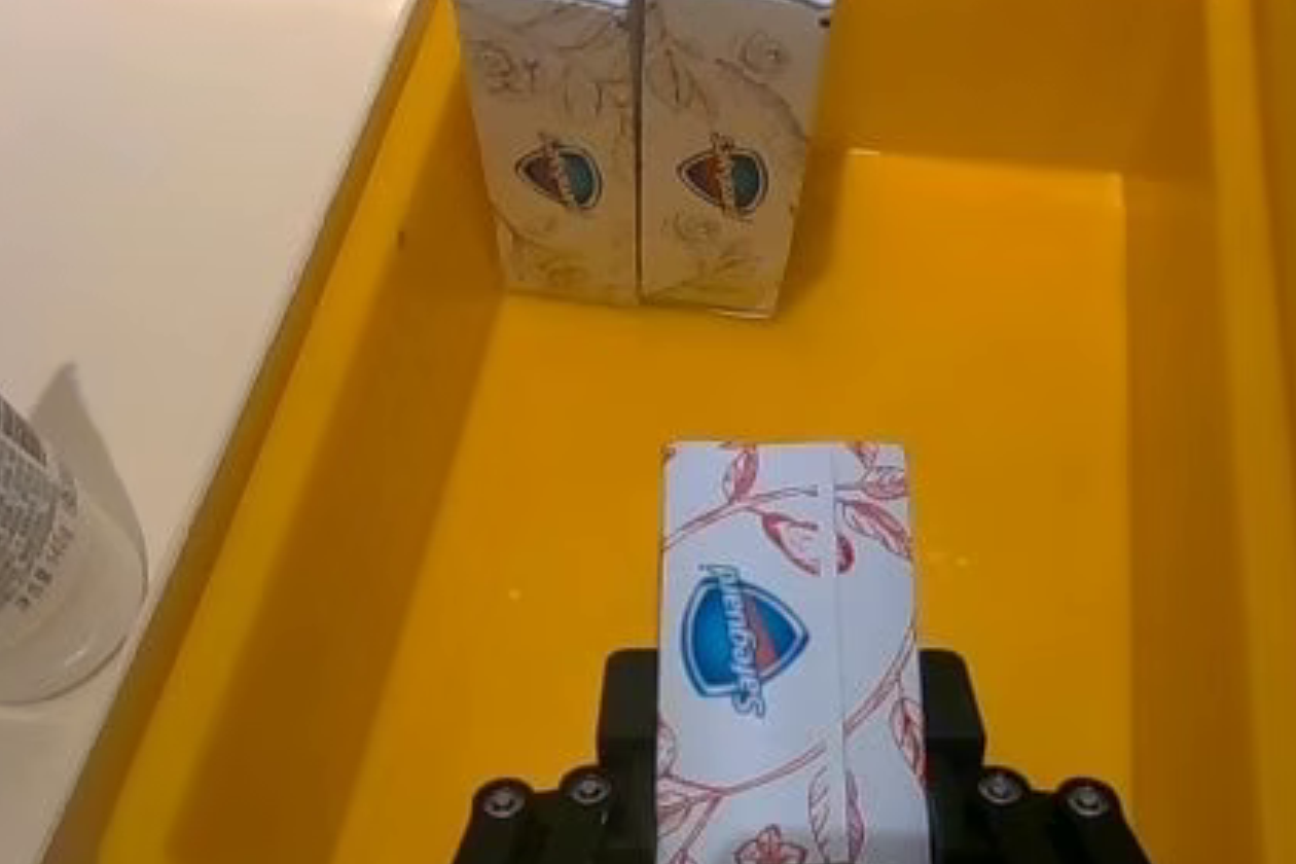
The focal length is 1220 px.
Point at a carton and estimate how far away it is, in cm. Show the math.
Location: (785, 590)
Endpoints: (658, 677), (921, 677)
Size in the image = 921 - 658 = 263 px
Real size ≈ 3.3 cm
Depth = focal length × real size / size in the image = 1220 × 3.3 / 263 = 15.3 cm
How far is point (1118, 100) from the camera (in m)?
0.303
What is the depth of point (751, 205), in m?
0.267
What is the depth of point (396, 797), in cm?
25.1
